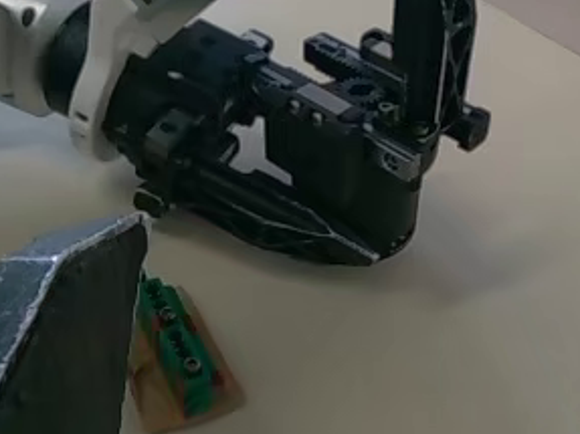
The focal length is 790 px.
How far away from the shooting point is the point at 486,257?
0.287m

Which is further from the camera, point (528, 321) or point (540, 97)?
point (540, 97)

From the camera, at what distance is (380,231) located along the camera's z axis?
27.1cm

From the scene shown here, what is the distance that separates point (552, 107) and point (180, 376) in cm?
23.8

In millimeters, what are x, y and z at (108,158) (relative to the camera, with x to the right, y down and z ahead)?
(-66, -22, 297)

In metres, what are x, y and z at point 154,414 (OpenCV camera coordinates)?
(-0.037, 0.055, 0.231)

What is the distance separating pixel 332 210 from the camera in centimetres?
27.3

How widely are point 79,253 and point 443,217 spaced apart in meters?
0.232

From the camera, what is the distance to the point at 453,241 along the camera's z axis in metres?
0.293

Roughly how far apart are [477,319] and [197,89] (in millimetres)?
121

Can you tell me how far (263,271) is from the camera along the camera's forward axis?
27.6cm

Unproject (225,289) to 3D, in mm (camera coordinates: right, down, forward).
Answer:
(-21, 24, 269)

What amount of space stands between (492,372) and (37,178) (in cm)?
18.3

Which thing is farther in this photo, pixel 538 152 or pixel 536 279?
pixel 538 152

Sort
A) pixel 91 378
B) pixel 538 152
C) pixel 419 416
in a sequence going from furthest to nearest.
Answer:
pixel 538 152 → pixel 419 416 → pixel 91 378

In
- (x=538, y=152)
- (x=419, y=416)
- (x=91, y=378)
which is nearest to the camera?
(x=91, y=378)

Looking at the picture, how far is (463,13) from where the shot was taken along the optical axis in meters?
0.231

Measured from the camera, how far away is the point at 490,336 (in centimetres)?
25.8

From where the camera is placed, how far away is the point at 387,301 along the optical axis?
26.8 cm

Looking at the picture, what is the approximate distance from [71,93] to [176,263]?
7.1 cm

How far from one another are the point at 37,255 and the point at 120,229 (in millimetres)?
17

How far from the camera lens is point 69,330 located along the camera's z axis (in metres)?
0.079

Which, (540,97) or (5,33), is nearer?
(5,33)
